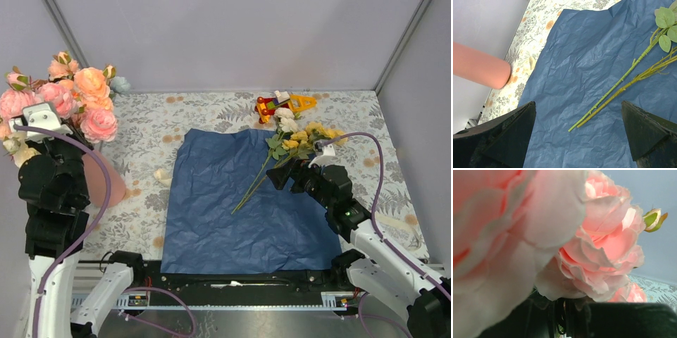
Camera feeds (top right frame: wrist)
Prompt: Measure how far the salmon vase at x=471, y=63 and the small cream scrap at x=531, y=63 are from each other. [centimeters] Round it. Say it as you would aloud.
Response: twenty centimetres

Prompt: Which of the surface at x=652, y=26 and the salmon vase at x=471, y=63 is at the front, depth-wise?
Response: the surface at x=652, y=26

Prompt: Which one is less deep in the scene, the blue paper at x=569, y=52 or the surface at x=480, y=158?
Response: the surface at x=480, y=158

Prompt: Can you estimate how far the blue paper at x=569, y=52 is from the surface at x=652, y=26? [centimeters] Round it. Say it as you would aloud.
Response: twenty-two centimetres

